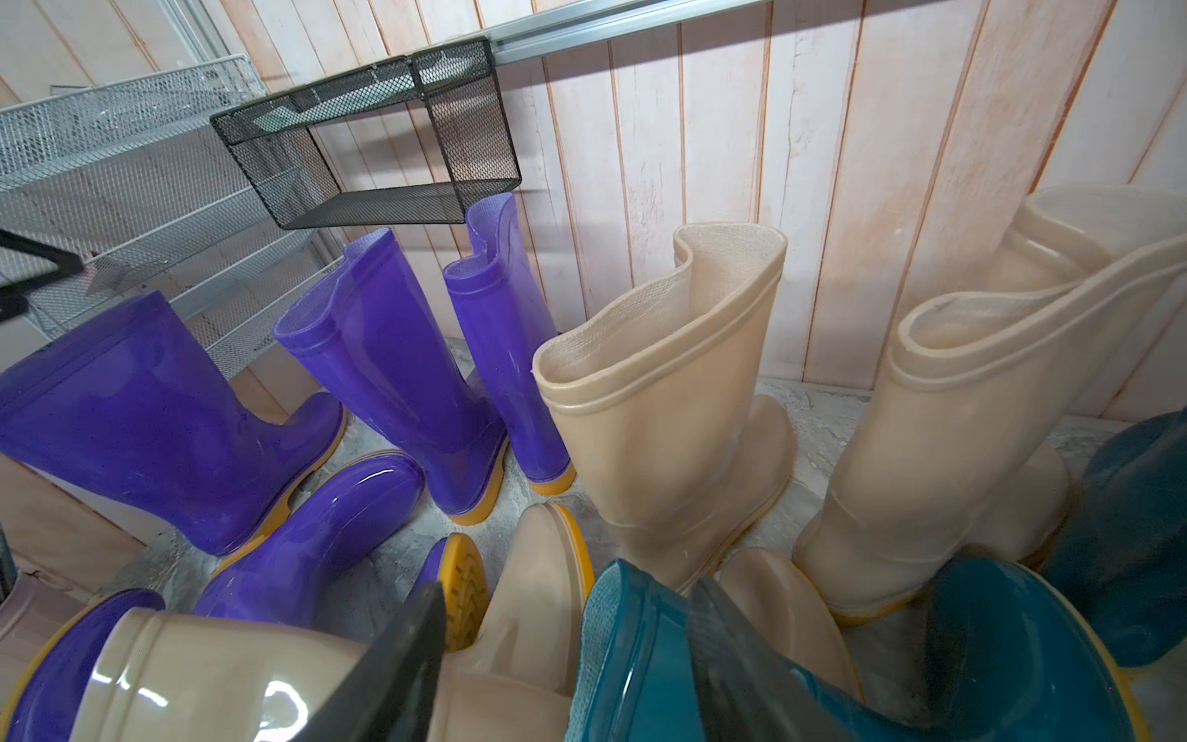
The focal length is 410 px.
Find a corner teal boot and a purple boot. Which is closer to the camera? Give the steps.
Corner teal boot: pixel (1024, 676), depth ~ 22.3 cm
Purple boot: pixel (504, 318), depth ~ 31.2 cm
Depths: 22.3 < 31.2
Closer: corner teal boot
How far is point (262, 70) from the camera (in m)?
0.607
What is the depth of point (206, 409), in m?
0.473
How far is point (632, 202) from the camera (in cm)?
49.8
